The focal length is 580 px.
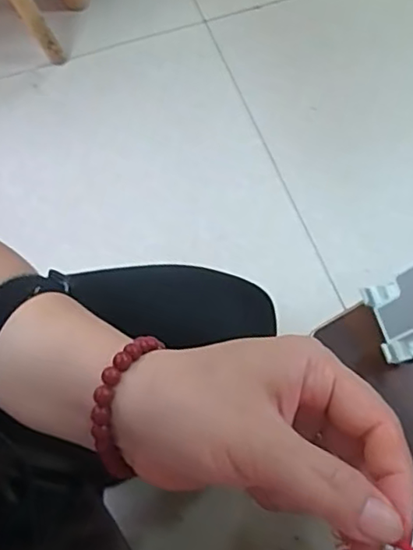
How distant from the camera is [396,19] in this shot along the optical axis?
3.802 feet

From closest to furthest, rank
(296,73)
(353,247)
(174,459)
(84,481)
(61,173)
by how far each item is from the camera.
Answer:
(174,459) < (84,481) < (353,247) < (61,173) < (296,73)

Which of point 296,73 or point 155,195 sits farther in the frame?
point 296,73

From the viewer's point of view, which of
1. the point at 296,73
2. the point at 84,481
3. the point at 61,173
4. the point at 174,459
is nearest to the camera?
the point at 174,459

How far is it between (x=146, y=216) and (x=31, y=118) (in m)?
0.33

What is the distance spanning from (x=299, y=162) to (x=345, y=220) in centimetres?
15.2

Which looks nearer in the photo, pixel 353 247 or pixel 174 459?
pixel 174 459

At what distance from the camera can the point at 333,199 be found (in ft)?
3.33

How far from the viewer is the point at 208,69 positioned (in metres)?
1.13

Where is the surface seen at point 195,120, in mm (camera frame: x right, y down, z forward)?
(-21, -294, 1082)

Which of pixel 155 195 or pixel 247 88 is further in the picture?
pixel 247 88

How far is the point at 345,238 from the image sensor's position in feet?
3.16

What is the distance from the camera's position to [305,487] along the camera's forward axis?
0.22m

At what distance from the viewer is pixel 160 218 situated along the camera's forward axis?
100.9 cm

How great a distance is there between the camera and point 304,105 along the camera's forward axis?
111.9 cm

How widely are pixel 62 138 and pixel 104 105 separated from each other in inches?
4.23

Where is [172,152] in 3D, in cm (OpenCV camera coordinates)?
(-6.2, -22.8, 105.9)

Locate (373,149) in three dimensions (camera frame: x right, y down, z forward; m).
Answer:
(0.311, -0.234, 1.063)

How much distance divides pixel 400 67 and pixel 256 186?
15.84 inches

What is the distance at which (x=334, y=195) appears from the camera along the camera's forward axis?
1.02 meters

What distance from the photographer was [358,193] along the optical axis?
102.0 centimetres

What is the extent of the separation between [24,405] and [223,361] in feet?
0.34

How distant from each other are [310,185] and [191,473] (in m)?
0.85
